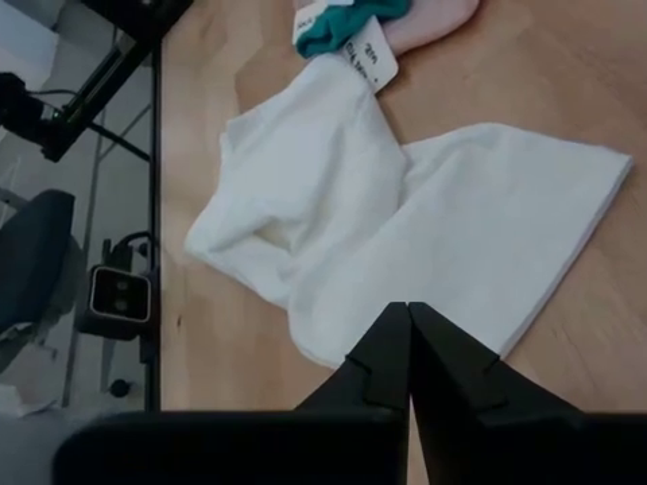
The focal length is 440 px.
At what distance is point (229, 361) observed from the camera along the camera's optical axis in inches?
11.55

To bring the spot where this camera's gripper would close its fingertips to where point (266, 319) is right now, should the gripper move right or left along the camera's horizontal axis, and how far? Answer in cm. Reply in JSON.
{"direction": "left", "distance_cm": 5.7}

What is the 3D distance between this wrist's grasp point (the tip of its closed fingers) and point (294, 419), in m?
0.076

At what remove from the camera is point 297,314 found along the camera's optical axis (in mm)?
234

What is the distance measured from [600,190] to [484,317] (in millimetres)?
71

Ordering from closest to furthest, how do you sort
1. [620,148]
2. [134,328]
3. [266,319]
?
[620,148], [266,319], [134,328]

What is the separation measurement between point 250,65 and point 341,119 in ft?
0.692

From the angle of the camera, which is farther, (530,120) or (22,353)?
(22,353)

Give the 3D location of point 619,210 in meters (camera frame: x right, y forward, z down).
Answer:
(0.119, 0.164, -0.013)

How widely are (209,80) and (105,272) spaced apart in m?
0.234

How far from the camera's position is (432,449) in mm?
79

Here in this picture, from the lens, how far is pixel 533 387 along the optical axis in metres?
0.061

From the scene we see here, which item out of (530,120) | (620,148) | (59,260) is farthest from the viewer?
(59,260)

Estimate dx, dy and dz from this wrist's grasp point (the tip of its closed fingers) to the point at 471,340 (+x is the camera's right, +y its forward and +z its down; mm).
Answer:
(6, -28, -1)

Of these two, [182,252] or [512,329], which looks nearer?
[512,329]

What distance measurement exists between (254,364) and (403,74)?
207mm

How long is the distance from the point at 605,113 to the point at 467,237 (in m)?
0.082

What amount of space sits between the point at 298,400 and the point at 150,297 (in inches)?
7.37

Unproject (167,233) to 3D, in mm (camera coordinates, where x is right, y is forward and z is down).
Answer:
(-141, 415, -8)

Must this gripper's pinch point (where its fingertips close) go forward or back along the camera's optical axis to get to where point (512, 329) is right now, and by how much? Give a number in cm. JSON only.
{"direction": "forward", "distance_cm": 6.7}

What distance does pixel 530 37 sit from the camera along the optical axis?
0.223m

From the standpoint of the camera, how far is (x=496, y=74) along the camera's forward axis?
22.9cm

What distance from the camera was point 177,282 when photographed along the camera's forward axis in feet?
1.224

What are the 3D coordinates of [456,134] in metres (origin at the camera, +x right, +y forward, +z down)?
(0.069, 0.223, -0.057)

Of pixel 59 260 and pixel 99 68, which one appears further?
pixel 59 260

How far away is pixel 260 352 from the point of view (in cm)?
27.7

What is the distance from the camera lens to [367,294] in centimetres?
21.7
